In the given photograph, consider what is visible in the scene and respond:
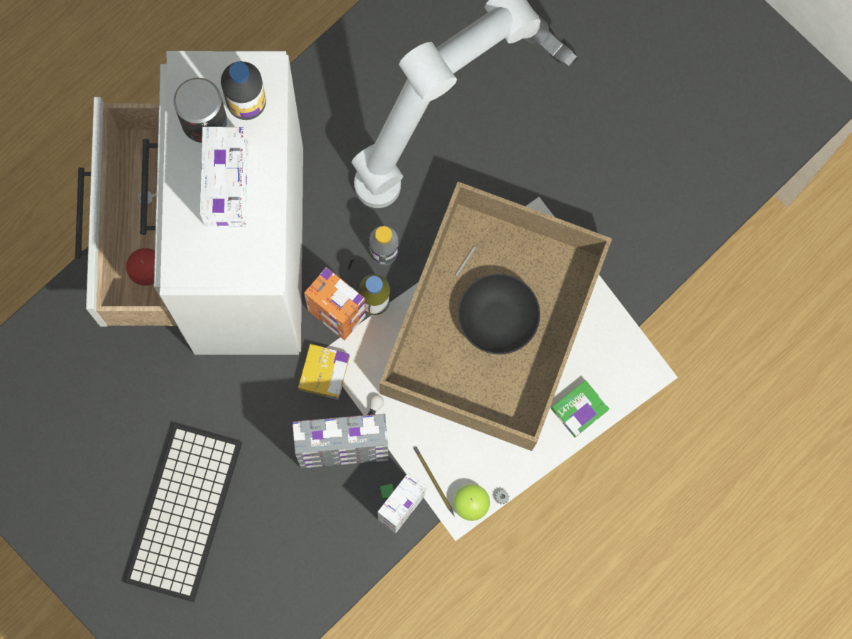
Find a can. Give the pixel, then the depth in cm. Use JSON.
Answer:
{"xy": [199, 107], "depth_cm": 273.6}

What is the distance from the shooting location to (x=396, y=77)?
3.405m

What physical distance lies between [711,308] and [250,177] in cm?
159.9

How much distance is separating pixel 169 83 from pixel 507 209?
0.720 meters

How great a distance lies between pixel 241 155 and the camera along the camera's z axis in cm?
274.5

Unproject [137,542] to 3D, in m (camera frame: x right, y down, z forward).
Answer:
(-0.521, 0.402, 3.203)

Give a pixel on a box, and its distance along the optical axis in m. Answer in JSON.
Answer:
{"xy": [324, 371], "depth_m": 3.258}

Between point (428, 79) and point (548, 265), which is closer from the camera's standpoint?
point (428, 79)

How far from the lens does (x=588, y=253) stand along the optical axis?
131.46 inches

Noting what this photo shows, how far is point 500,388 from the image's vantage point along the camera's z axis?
129.28 inches

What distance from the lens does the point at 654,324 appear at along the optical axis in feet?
13.440

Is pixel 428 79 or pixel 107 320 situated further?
pixel 107 320

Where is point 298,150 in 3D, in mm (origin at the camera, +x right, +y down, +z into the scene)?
(-230, -306, 3201)

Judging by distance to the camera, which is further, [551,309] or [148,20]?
[148,20]

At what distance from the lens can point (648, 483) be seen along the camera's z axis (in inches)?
158.33

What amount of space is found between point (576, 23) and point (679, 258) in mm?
505

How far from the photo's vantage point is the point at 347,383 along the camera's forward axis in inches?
129.23

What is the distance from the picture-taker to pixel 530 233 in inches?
131.69

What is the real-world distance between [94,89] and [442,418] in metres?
1.421
